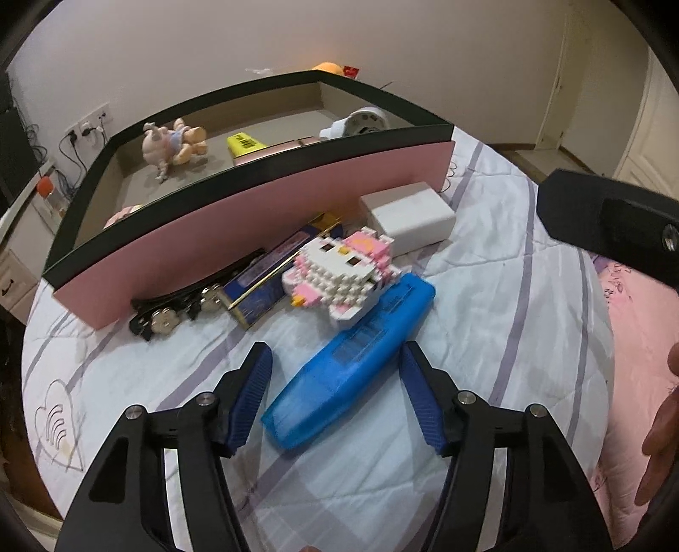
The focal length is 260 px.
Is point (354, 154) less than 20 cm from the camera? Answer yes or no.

yes

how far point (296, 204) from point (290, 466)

0.129 m

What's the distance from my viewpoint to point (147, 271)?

0.119 m

